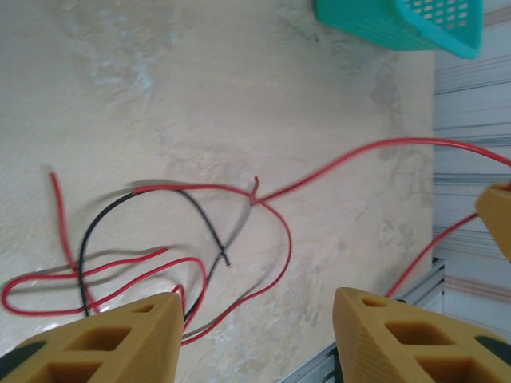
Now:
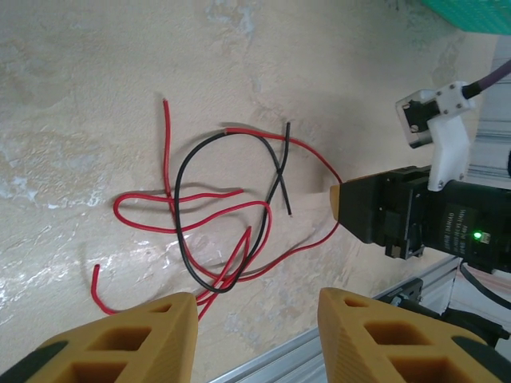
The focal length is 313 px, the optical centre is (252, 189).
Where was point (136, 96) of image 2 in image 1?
[17, 173]
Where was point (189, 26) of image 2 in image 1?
[74, 93]
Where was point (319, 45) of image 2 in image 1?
[234, 88]
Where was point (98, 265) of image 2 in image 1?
out of view
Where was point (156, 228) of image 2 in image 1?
[61, 311]
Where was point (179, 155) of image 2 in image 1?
[82, 225]
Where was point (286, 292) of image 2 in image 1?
[242, 345]
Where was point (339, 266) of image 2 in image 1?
[303, 306]
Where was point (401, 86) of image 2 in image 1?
[337, 112]
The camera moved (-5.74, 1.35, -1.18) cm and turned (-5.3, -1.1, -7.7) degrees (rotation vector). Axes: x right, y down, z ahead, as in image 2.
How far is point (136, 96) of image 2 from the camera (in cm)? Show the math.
In image 1: (17, 173)
Lens distortion: small
Without the rotation = (17, 173) rotated by (5.3, 1.1, 7.7) degrees = (29, 113)
Shift in x = 29 - 136 = -107 px
Pixels from centre = 29 - 252 = -223 px
Depth = (focal length · move right - pixels from centre · move ahead) / shift = (313 · (-5.74) - (-223) · (-1.18)) / (-107) = (-1796.62 - 263.14) / (-107) = -2059.76 / (-107) = 19.3 cm
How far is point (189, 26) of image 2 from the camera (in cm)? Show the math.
In image 1: (74, 93)
Lens distortion: small
Without the rotation = (74, 93) rotated by (5.3, 1.1, 7.7) degrees = (92, 38)
Shift in x = 92 - 189 = -97 px
Pixels from centre = 92 - 252 = -160 px
Depth = (focal length · move right - pixels from centre · move ahead) / shift = (313 · (-5.74) - (-160) · (-1.18)) / (-97) = (-1796.62 - 188.8) / (-97) = -1985.42 / (-97) = 20.5 cm
